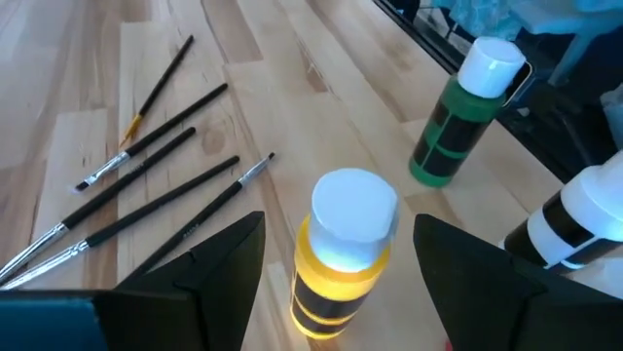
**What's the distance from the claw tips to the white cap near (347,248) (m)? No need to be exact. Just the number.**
0.02

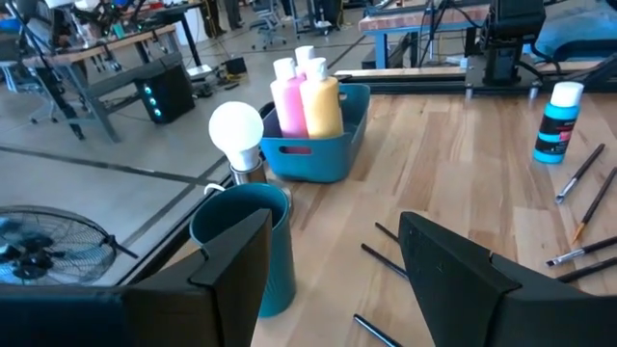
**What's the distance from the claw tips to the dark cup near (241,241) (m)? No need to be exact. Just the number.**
0.04

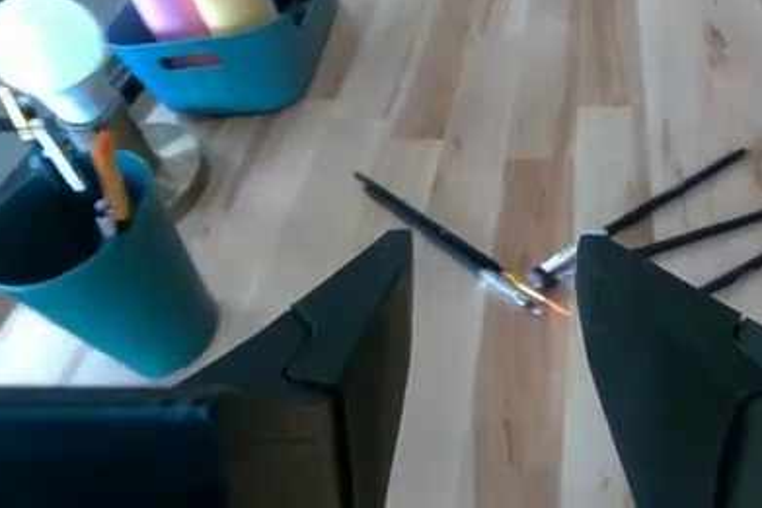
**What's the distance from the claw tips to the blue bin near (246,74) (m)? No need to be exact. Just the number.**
0.38

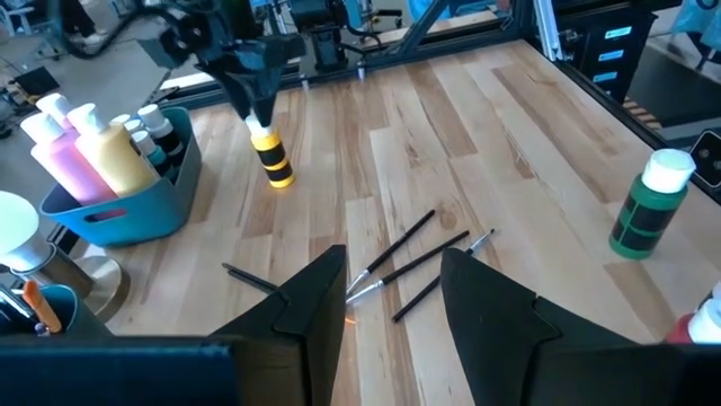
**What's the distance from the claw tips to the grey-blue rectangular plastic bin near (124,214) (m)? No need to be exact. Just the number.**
0.41

